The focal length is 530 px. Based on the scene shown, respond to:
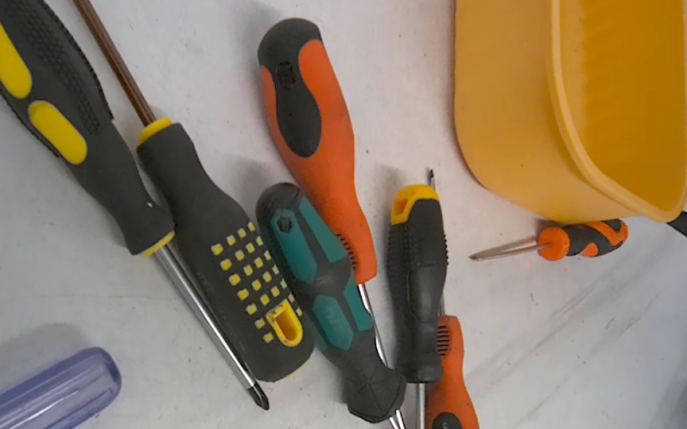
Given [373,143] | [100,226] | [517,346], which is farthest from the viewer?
[517,346]

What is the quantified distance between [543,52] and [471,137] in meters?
0.049

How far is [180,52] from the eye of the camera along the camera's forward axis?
208mm

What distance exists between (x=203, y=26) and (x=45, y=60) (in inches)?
3.22

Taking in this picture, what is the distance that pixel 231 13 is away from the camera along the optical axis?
0.752ft

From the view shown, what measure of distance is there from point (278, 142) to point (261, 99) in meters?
0.022

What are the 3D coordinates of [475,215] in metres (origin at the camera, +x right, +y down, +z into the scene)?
(0.073, 0.003, 0.330)

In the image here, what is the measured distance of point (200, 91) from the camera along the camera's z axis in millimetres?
211

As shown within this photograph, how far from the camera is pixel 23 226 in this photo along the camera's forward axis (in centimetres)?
15.4

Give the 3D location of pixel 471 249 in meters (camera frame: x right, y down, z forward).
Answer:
(0.070, 0.021, 0.322)

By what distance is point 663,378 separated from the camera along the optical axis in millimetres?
490

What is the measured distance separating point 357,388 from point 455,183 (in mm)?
141

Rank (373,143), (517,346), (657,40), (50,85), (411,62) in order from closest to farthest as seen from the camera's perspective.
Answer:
1. (50,85)
2. (373,143)
3. (411,62)
4. (517,346)
5. (657,40)

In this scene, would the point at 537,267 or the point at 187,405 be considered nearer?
the point at 187,405

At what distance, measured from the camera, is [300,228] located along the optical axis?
0.198 meters

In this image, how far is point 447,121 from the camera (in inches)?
12.77

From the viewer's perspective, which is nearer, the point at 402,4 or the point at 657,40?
the point at 402,4

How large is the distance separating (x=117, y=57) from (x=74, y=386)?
10.5cm

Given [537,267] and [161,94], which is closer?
[161,94]

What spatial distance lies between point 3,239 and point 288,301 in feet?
0.308

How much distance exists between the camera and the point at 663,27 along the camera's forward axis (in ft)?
1.385

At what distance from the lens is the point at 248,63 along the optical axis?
0.756 ft

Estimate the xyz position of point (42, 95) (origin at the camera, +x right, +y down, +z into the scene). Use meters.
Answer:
(-0.084, -0.031, 0.146)
